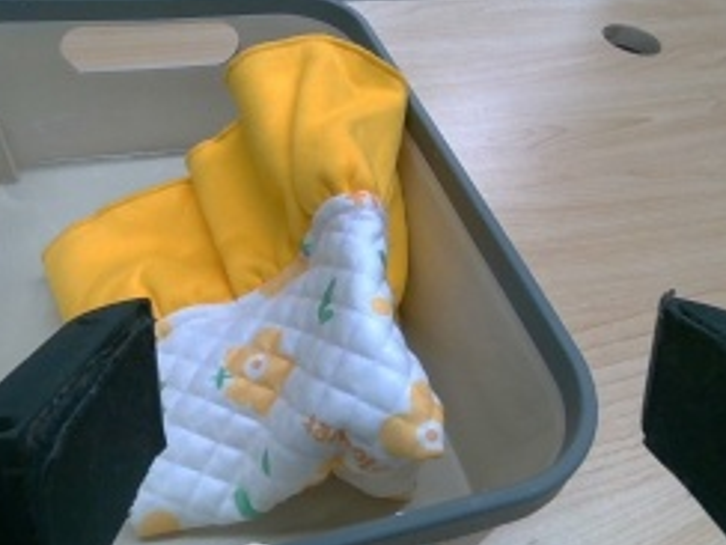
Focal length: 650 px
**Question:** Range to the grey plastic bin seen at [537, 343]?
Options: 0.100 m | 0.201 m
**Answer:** 0.201 m

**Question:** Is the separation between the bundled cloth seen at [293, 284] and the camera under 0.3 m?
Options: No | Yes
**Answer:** Yes

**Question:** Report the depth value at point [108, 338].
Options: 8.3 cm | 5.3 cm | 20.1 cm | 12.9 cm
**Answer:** 8.3 cm

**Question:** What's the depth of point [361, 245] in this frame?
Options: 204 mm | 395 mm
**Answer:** 204 mm

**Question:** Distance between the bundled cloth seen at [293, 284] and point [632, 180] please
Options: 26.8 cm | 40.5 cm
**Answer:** 26.8 cm

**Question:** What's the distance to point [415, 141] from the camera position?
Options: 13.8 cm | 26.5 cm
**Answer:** 26.5 cm

